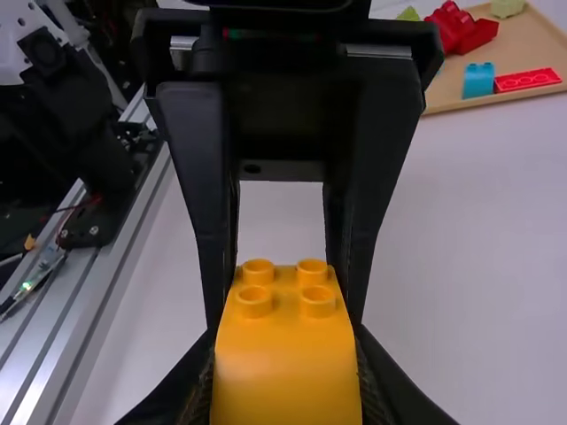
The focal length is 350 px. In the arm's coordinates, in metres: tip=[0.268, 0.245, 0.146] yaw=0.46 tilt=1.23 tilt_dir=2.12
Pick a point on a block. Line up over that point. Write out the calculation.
Block: pixel (285, 376)
Going straight down, the gripper lands at: (287, 343)
Gap right in the picture ≈ 0.003 m
Gap up in the picture ≈ -0.015 m
Picture right, in the arm's axes = (cos(yaw), sin(yaw)) = (cos(0.46), sin(0.46)) = (0.896, 0.444)
Picture up, in the arm's axes = (-sin(yaw), cos(yaw)) = (-0.444, 0.896)
Move = gap right × picture right + gap up × picture up = 0.003 × (0.896, 0.444) + (-0.015) × (-0.444, 0.896) = (0.009, -0.012) m
Goal = tip + move = (0.268, 0.245) + (0.009, -0.012) = (0.277, 0.233) m
Length of the move = √(0.009² + (-0.012)²) = 0.015 m
Lined up before moving (within 0.02 m)? 0.015 < 0.02, so yes
